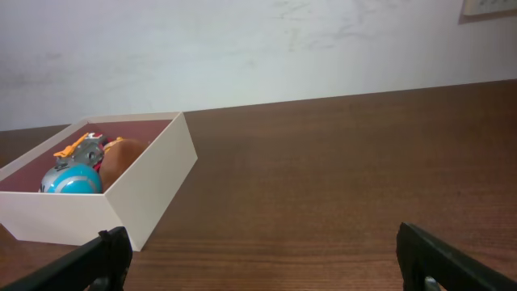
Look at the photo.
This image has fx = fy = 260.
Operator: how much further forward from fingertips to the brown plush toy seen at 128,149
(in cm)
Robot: 24.3
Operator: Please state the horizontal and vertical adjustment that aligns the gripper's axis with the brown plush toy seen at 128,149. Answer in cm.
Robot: 17.4 to the left, then 8.0 down
